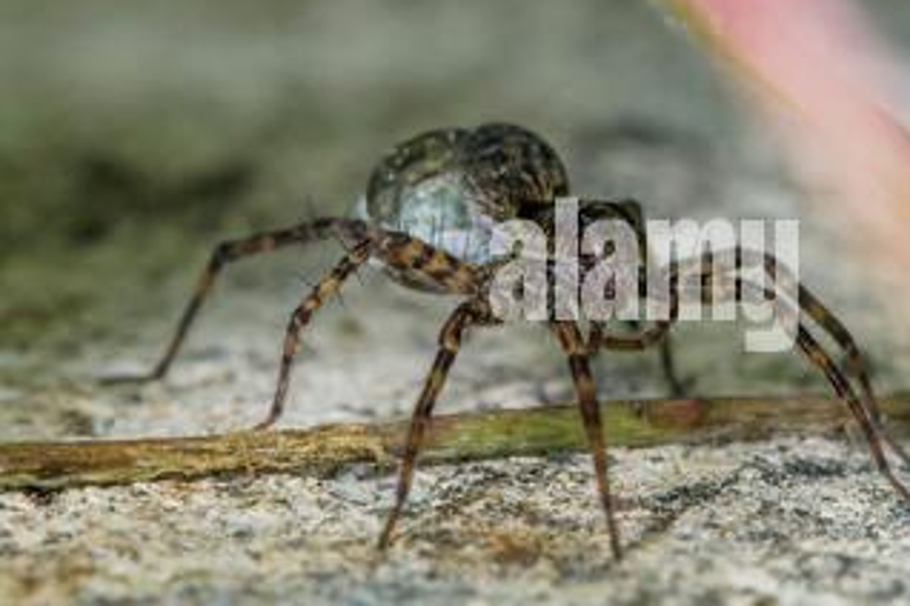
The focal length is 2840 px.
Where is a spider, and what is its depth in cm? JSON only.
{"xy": [453, 255], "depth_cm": 7.3}
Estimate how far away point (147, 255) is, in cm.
8.0
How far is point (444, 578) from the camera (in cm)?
6.2
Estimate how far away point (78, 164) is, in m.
0.086
